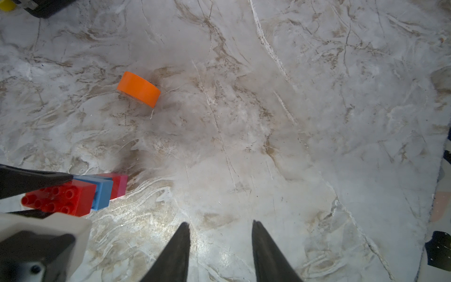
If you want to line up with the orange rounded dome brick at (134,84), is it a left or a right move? left
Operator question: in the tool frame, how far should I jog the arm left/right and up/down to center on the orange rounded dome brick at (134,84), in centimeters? Go 14.2 cm left and 4.8 cm up.
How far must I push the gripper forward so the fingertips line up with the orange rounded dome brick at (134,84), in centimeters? 19.8 cm ahead.
